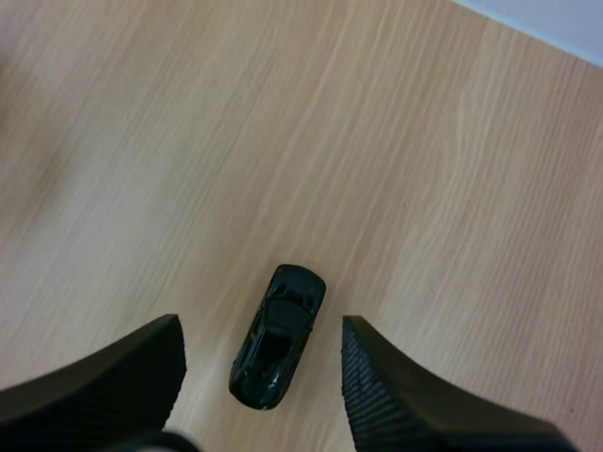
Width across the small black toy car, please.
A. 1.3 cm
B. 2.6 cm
B
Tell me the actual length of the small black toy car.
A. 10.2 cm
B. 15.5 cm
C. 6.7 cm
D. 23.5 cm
C
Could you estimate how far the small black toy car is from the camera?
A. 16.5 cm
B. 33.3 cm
A
